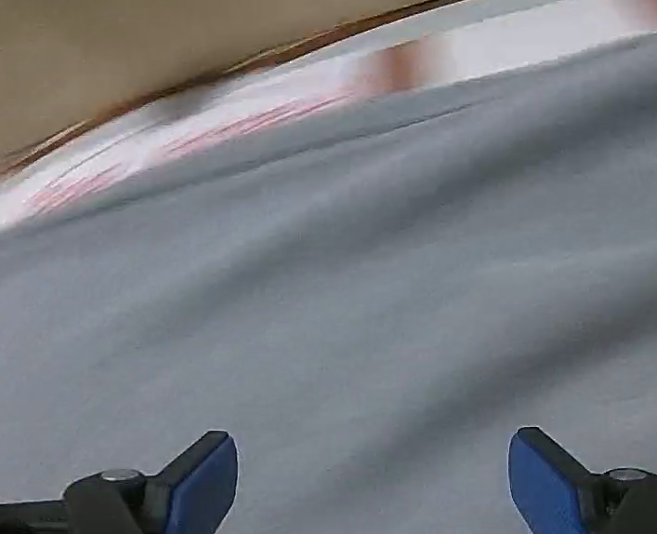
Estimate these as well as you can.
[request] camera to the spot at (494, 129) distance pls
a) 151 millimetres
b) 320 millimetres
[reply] b
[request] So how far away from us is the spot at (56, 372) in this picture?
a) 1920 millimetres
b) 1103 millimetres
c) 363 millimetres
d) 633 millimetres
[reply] c
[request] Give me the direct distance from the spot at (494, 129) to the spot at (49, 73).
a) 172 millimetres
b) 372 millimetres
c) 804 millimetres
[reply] b
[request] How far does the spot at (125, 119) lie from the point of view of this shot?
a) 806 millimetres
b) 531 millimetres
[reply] b
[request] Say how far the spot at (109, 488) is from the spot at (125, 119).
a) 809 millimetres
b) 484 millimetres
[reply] b
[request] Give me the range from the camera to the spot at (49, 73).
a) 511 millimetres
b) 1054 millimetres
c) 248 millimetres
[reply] a
